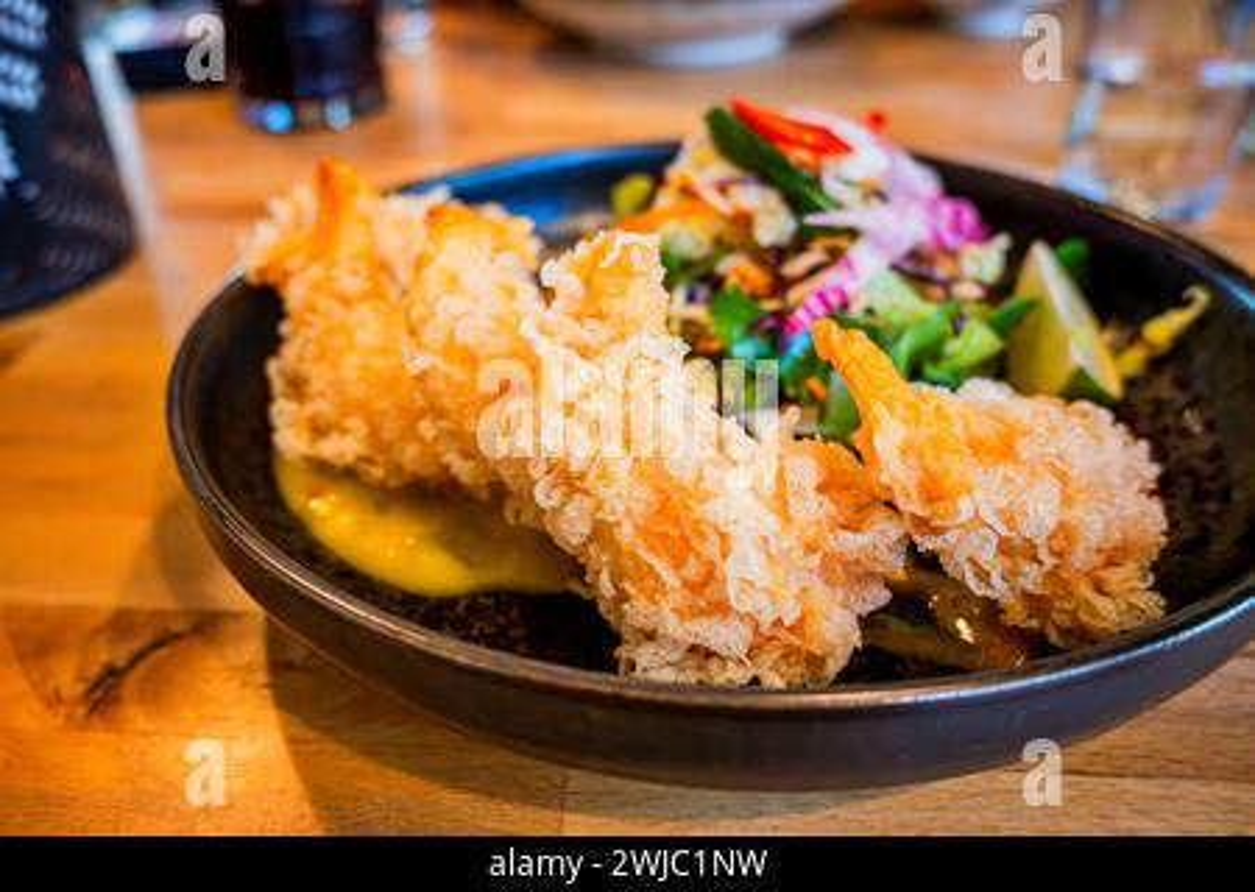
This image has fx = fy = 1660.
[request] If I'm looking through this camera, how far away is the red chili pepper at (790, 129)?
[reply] Approximately 19.6 inches.
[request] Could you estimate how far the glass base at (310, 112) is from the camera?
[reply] Approximately 29.4 inches.
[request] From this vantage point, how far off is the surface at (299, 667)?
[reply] Approximately 16.4 inches.
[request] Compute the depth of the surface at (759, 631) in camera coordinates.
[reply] Approximately 14.3 inches.
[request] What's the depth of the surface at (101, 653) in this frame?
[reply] Approximately 16.8 inches.
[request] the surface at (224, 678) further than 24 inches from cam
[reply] No.
